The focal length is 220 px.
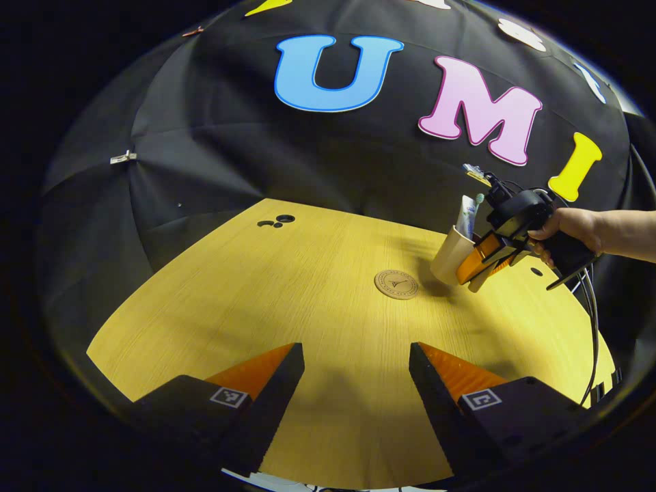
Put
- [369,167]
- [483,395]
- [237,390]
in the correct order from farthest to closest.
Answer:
[369,167], [237,390], [483,395]

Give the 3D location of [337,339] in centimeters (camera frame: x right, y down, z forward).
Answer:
(1.0, 14.2, 26.9)

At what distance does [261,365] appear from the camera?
0.113m

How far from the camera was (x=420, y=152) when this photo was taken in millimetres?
485

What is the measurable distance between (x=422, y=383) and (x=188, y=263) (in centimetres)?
42.6

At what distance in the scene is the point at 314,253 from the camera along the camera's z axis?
454mm

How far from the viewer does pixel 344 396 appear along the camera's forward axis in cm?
19.0

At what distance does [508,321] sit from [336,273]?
365 mm

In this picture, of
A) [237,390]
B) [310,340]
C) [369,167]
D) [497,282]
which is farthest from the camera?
[369,167]

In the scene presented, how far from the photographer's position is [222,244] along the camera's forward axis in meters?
0.436

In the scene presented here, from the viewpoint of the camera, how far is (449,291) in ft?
1.245

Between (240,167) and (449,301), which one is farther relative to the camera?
(240,167)

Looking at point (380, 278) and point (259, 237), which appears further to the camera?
point (259, 237)

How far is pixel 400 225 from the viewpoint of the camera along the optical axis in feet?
2.142

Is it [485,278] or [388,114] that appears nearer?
[485,278]

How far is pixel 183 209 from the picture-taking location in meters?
0.578

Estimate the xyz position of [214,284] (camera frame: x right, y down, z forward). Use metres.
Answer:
(-0.195, 0.071, 0.331)

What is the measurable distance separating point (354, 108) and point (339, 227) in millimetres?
356

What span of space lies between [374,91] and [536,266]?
2.724 feet

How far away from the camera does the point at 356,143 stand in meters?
0.505

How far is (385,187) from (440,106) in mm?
305

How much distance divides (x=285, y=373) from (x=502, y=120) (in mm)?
721

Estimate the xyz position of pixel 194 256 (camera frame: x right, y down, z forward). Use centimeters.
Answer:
(-27.3, 2.2, 38.5)
